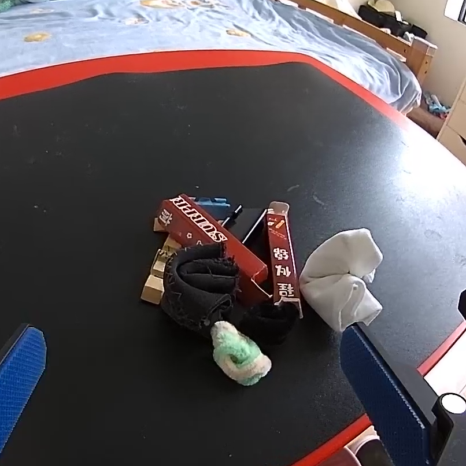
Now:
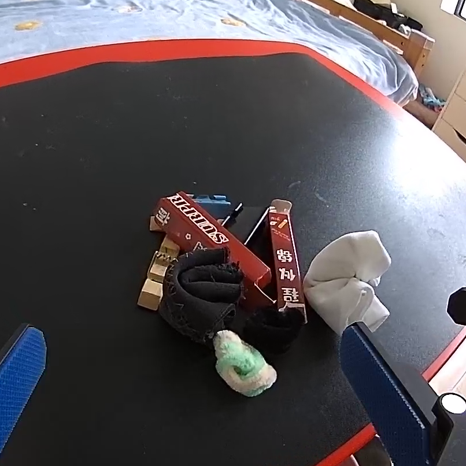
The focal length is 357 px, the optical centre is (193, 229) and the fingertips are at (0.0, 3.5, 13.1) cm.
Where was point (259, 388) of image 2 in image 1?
[255, 376]
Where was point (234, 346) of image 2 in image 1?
[230, 336]
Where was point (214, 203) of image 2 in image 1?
[214, 205]
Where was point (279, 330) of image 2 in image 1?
[274, 322]
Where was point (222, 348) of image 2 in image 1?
[219, 338]
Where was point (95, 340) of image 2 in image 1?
[99, 333]
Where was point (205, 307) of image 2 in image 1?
[202, 297]
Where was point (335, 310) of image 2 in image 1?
[329, 305]
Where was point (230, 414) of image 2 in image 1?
[226, 403]
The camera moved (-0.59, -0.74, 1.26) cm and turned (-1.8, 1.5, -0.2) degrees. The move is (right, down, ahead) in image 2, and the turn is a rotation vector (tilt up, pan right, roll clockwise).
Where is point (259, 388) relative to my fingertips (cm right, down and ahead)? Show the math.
Match in image 1: (255, 376)
Lens distortion: too large to triangulate
Depth ~ 15.8 cm
Right of the camera ~ 3.2 cm
Down from the camera ~ 7.6 cm
Offset = (right, down, depth) - fingertips = (3.2, 7.6, 15.8) - (0.0, 3.5, 13.1) = (3.2, 4.1, 2.7) cm
Between the fingers? no
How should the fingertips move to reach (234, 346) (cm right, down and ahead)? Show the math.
Match in image 1: (230, 336)
Lens distortion: small
Without the rotation = (230, 336) rotated by (1.8, -1.5, 0.2) degrees = (220, 324)
Shift in y = 324 - 346 = -22 px
Pixels from centre = 324 - 229 = 95 px
Depth = (focal length * move down - pixels from centre * move ahead) / shift = (357 * (-0.74) - 95 * 1.26) / (-22) = (-264.18 - 119.7) / (-22) = -383.88 / (-22) = 17.4 cm
Right of the camera ~ 2.1 cm
Down from the camera ~ 6.0 cm
Offset = (right, down, depth) - fingertips = (2.1, 6.0, 17.4) - (0.0, 3.5, 13.1) = (2.1, 2.5, 4.3) cm
Between the fingers? no
